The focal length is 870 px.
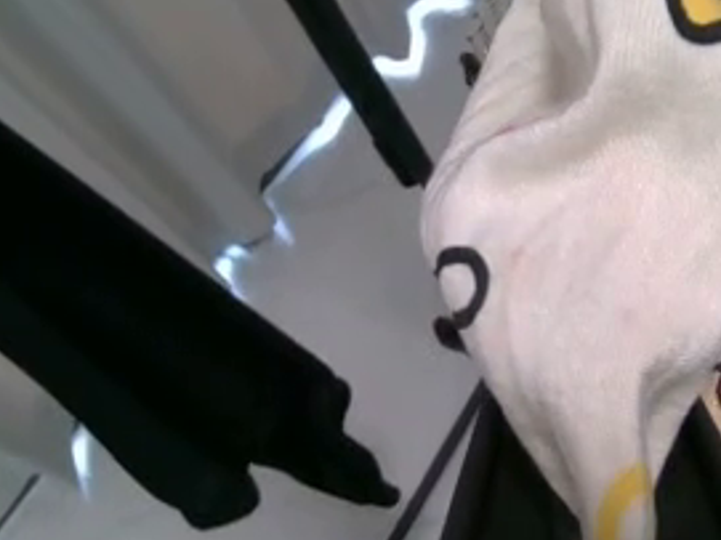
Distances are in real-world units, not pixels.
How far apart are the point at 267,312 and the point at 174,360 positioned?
823mm

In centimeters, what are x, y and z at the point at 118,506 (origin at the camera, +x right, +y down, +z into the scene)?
(-39.4, 39.6, 148.8)

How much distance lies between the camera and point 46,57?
4.432 ft

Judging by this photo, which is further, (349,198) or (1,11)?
(349,198)

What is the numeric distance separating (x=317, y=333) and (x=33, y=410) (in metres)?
0.509

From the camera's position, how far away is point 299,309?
154.2 cm

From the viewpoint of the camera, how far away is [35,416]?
5.174 feet

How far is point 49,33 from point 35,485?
2.520 feet

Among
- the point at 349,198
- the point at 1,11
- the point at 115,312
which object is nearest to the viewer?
the point at 115,312

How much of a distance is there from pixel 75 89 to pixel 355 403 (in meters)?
0.628

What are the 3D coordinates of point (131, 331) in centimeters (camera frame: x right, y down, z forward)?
(-17.7, 5.0, 72.3)

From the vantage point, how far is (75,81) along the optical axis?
1.390 m

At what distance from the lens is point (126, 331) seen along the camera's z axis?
722 millimetres

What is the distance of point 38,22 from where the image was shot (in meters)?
1.326

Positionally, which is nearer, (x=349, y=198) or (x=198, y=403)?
(x=198, y=403)

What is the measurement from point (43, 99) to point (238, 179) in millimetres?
361

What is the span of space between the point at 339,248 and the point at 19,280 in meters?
0.931

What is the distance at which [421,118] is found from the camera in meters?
1.719

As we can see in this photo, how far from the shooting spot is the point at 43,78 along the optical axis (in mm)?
1354

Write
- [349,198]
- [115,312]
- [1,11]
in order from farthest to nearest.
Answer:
[349,198]
[1,11]
[115,312]

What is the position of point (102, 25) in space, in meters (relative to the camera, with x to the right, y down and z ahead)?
(-0.382, -0.369, 1.430)

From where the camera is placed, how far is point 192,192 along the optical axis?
1.586 m
